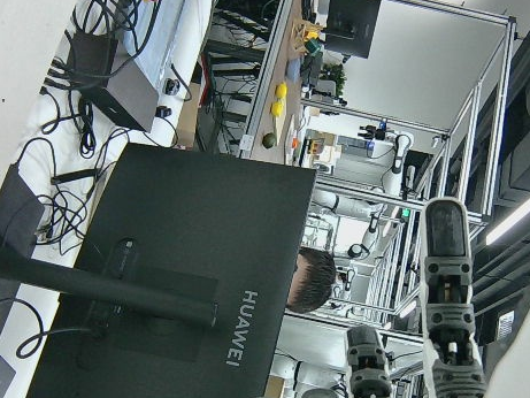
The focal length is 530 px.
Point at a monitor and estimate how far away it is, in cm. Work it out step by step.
Pixel: (200, 226)
Endpoints: (61, 296), (270, 366)
Size in pixels = sqrt((270 - 61)^2 + (366 - 296)^2) = 220 px
True size ≈ 32.1 cm
Distance from the camera = focal length * true size / size in pixels = 530 * 32.1 / 220 = 77.3 cm
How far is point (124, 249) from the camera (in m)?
0.782
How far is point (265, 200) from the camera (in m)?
0.805
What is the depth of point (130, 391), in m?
0.716
